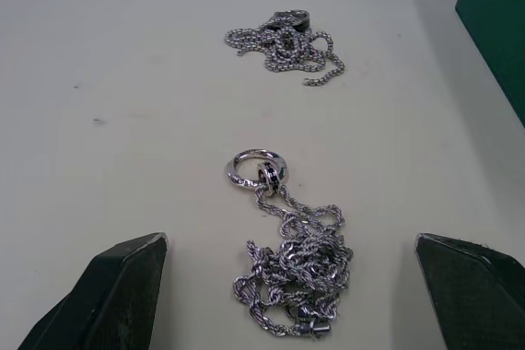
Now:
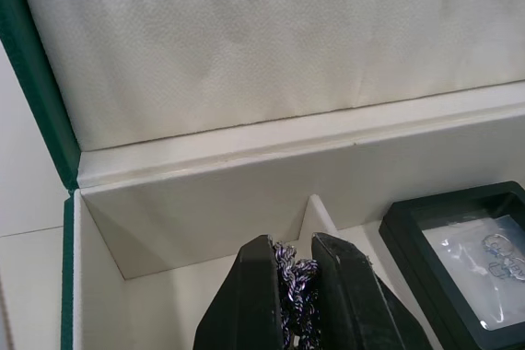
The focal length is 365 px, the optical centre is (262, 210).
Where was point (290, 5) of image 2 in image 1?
out of view
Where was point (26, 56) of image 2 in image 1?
out of view
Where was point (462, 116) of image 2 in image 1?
out of view
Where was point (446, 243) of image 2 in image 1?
out of view
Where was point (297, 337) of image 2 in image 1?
moved
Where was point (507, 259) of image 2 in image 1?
out of view
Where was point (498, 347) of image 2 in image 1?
out of view
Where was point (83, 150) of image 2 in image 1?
out of view
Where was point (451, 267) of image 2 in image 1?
out of view
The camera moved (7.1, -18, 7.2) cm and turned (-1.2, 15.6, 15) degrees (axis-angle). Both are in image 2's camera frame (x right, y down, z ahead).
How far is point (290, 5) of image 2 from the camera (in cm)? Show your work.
Match in image 1: out of view, so can't triangulate
Depth by eye ≈ 10.7 cm
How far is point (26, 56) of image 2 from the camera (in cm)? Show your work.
Match in image 1: out of view, so can't triangulate
Depth by eye ≈ 9.1 cm
